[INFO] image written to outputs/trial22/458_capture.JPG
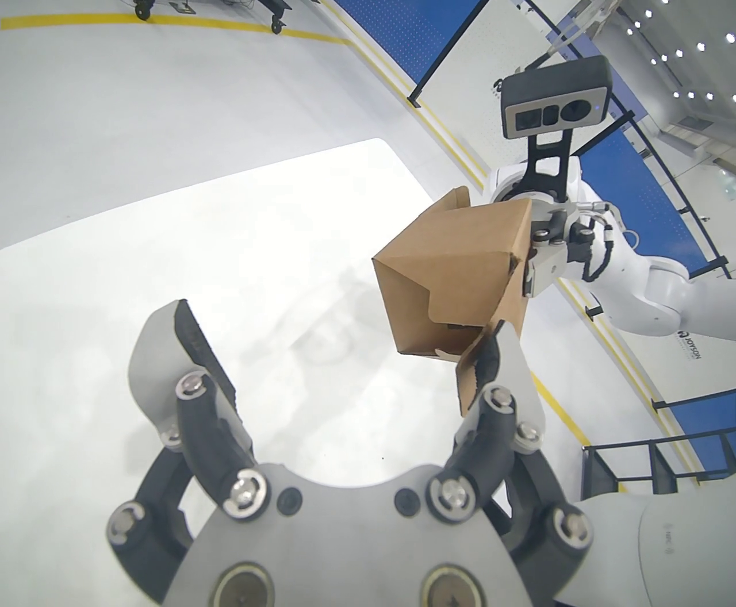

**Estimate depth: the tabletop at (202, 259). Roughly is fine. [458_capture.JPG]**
32 cm

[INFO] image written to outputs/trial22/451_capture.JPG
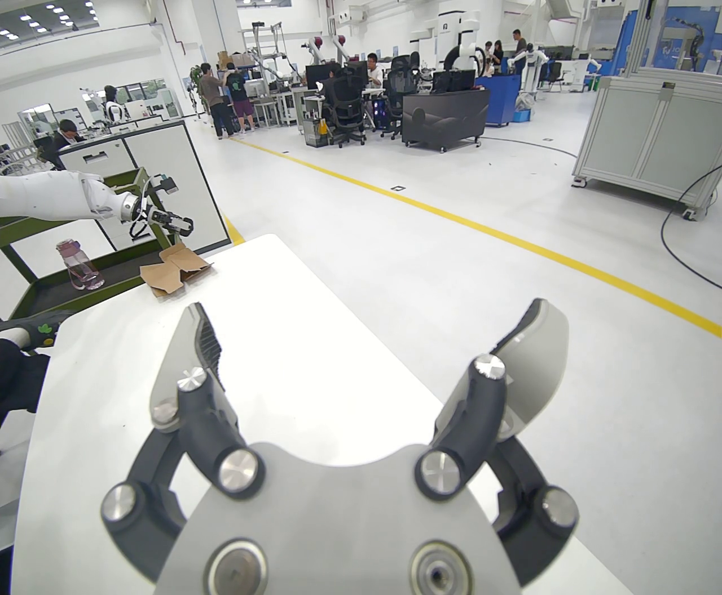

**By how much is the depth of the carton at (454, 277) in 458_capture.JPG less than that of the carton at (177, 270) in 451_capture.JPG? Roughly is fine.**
53 cm

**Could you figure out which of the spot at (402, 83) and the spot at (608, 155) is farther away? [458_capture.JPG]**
the spot at (402, 83)

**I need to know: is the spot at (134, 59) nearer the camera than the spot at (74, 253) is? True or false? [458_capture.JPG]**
false

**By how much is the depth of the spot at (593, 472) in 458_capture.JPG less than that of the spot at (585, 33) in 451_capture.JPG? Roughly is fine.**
328 cm

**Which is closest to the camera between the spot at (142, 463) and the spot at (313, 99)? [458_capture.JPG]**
the spot at (142, 463)

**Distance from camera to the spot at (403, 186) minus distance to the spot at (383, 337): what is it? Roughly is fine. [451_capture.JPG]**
148 cm

